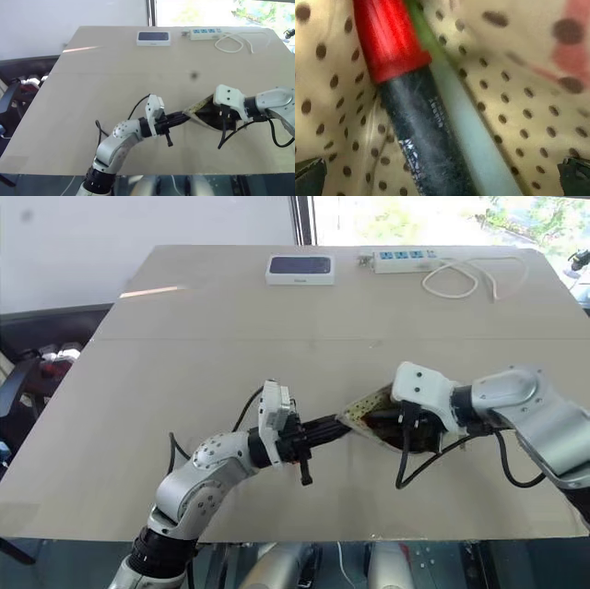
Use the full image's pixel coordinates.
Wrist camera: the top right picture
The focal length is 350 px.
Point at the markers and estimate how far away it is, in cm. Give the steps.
Position in the image: (423, 155)
Endpoints: (403, 153), (454, 134)
Apparent size = √((454 − 403)² + (153 − 134)²) = 54 px
Real size ≈ 1.8 cm
Distance = focal length × real size / apparent size = 350 × 1.8 / 54 = 11.7 cm
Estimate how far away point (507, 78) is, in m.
0.112
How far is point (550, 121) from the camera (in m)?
0.108
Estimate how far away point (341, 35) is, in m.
0.091
